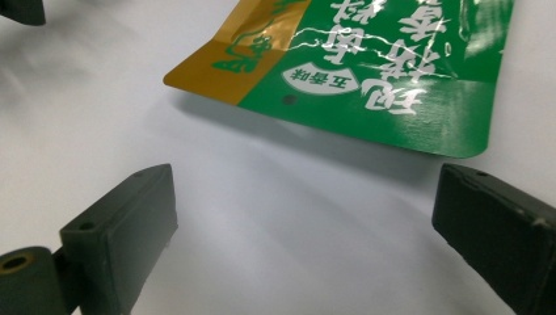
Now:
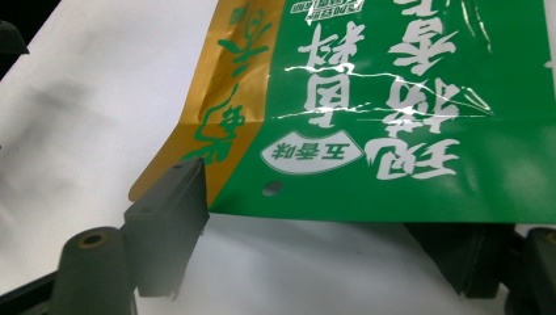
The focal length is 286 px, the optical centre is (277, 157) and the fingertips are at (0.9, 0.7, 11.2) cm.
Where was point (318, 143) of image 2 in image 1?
[328, 74]
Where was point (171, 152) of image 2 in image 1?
[202, 58]
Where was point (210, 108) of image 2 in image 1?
[243, 33]
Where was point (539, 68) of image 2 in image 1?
[494, 53]
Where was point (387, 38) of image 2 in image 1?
[400, 12]
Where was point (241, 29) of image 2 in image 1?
out of view
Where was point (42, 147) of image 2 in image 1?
[65, 39]
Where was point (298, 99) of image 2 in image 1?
[319, 40]
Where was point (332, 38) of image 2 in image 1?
[359, 3]
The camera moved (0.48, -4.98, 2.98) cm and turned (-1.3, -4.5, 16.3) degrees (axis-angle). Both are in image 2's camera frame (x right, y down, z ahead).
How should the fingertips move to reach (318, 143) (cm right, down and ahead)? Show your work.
Same point in image 1: (328, 74)
Lens distortion: small
Corrected for the turn = (328, 74) rotated by (1.3, 4.5, -16.3) degrees = (325, 51)
Shift in y = 51 - 143 = -92 px
Pixels from centre = 51 - 157 = -106 px
Depth = (focal length * move down - pixels from centre * move ahead) / shift = (286 * (-4.98) - (-106) * 2.98) / (-92) = (-1424.28 - (-315.88)) / (-92) = -1108.4 / (-92) = 12.0 cm
Right of the camera = (x - centre x) * depth / focal length = (318 - 277) * 12.0 / 286 = 1.7 cm
Down from the camera = (y - centre y) * depth / focal length = (143 - 157) * 12.0 / 286 = -0.6 cm
Offset = (right, down, depth) - fingertips = (1.7, -0.6, 12.0) - (0.9, 0.7, 11.2) = (0.8, -1.3, 0.8) cm
Would the fingertips close on that exact spot? maybe
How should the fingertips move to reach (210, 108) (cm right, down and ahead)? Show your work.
Same point in image 1: (243, 33)
Lens distortion: small
Corrected for the turn = (243, 33) rotated by (1.3, 4.5, -16.3) degrees = (231, 38)
Shift in y = 38 - 108 = -70 px
Pixels from centre = 38 - 157 = -119 px
Depth = (focal length * move down - pixels from centre * move ahead) / shift = (286 * (-4.98) - (-119) * 2.98) / (-70) = (-1424.28 - (-354.62)) / (-70) = -1069.66 / (-70) = 15.3 cm
Right of the camera = (x - centre x) * depth / focal length = (210 - 277) * 15.3 / 286 = -3.6 cm
Down from the camera = (y - centre y) * depth / focal length = (108 - 157) * 15.3 / 286 = -2.6 cm
Offset = (right, down, depth) - fingertips = (-3.6, -2.6, 15.3) - (0.9, 0.7, 11.2) = (-4.5, -3.3, 4.1) cm
Would the fingertips close on that exact spot? no
